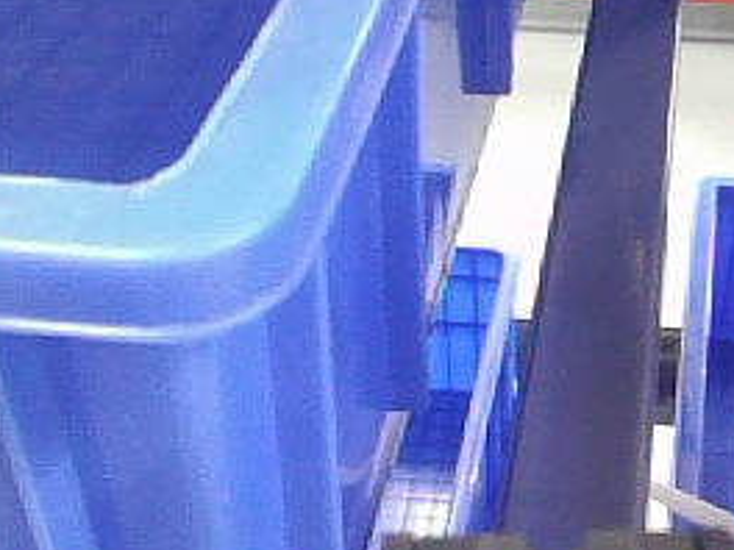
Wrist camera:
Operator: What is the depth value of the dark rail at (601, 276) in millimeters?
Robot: 418 millimeters.
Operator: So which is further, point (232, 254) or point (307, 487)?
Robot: Point (307, 487).
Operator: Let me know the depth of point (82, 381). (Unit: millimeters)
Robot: 220 millimeters.
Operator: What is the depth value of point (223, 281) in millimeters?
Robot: 187 millimeters.
